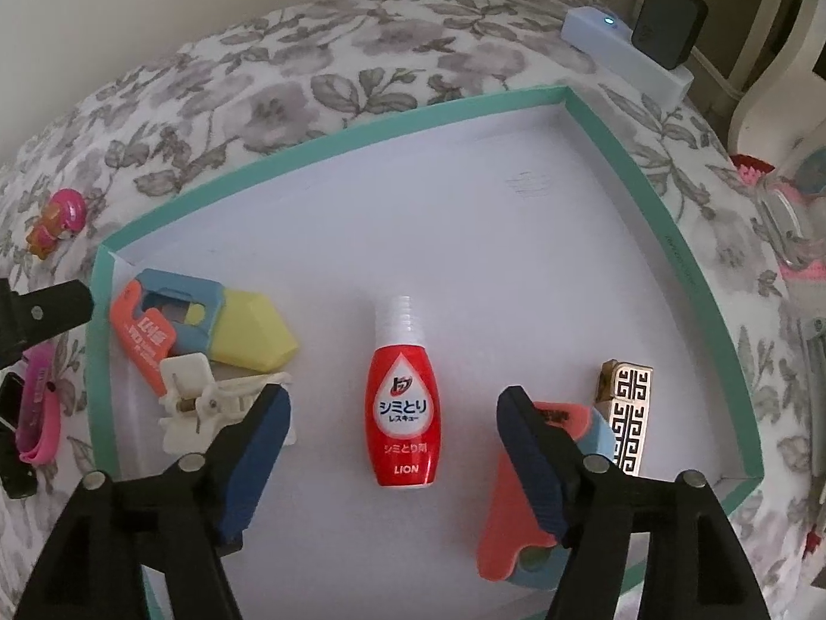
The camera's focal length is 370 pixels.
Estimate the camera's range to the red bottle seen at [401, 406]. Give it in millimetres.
125 millimetres
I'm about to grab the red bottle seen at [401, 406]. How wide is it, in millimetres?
26 millimetres
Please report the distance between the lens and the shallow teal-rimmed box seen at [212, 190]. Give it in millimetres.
173 millimetres
